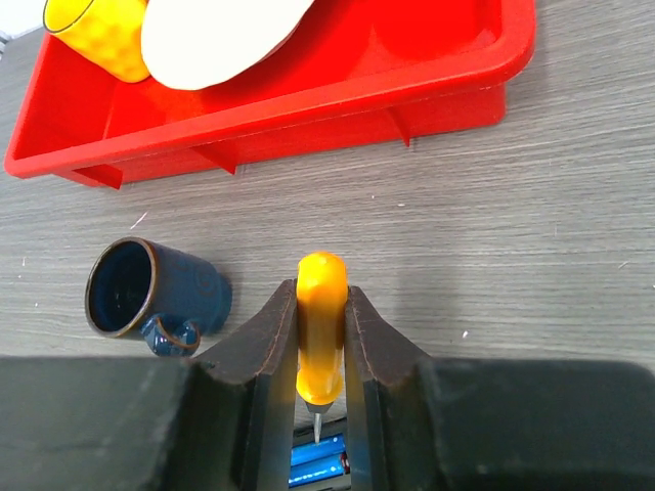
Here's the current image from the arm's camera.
What's the camera's distance to the surface at 593,150?
[A] 9.4 cm
[B] 14.4 cm
[C] 22.2 cm
[D] 34.1 cm
Answer: C
Could you work out the distance between the surface at 242,52 and the surface at 531,81?
[A] 21.9 cm
[B] 42.0 cm
[C] 80.7 cm
Answer: A
How distant is the surface at 138,69 from the surface at 220,399?
[A] 45.4 cm
[B] 9.4 cm
[C] 20.7 cm
Answer: A
Range to the surface at 220,399?
[A] 8.1 cm
[B] 2.5 cm
[C] 4.5 cm
[D] 14.5 cm
Answer: C
distance camera the surface at 429,299
[A] 12.0 cm
[B] 24.0 cm
[C] 3.0 cm
[D] 6.0 cm
Answer: B
Give the depth of the surface at 138,69 relative to the camera.
[A] 86.0 cm
[B] 40.9 cm
Answer: B
Work out how far the surface at 242,52 is from the camera's viewpoint.
[A] 32.5 cm
[B] 90.0 cm
[C] 54.1 cm
[D] 149.9 cm
Answer: A
Relative to the camera, is the surface at 117,351 farther off than the surface at 531,81?
[A] Yes
[B] No
Answer: A
